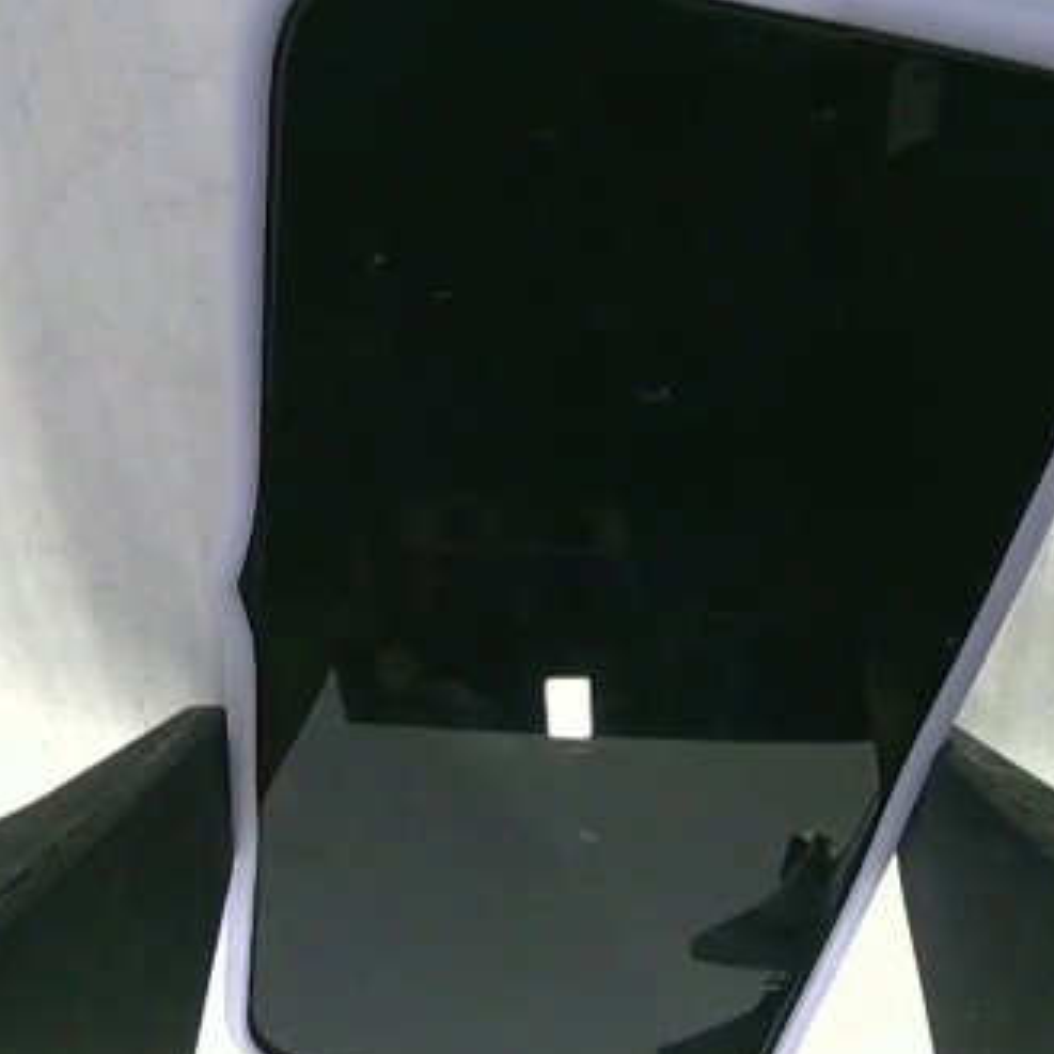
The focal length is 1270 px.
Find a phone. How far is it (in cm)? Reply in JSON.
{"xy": [703, 273], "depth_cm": 10.4}
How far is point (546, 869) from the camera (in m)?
0.142
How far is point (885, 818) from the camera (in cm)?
13.7
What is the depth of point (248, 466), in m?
0.116
